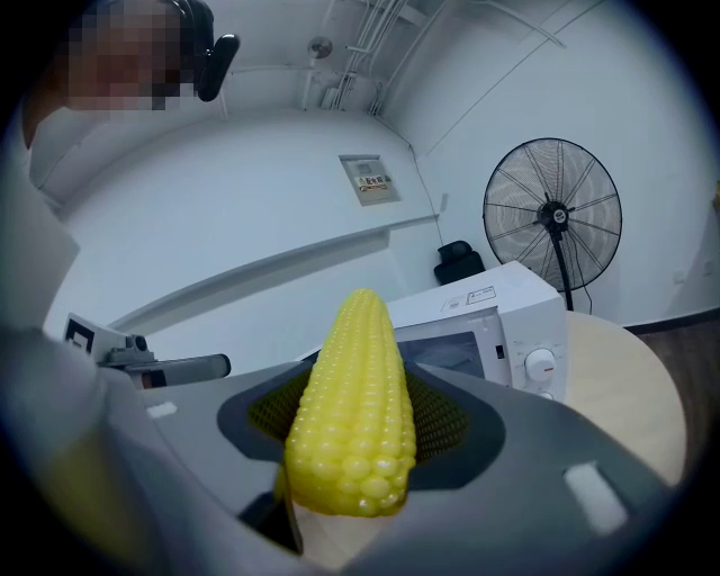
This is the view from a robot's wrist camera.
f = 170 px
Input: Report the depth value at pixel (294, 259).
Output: approximately 115.8 centimeters
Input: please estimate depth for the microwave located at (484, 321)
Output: approximately 20.7 centimeters
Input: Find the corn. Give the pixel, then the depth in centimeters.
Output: (356, 417), 5.8 centimeters
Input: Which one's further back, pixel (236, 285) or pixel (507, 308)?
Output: pixel (236, 285)
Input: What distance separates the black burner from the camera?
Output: I can't spot any black burner.
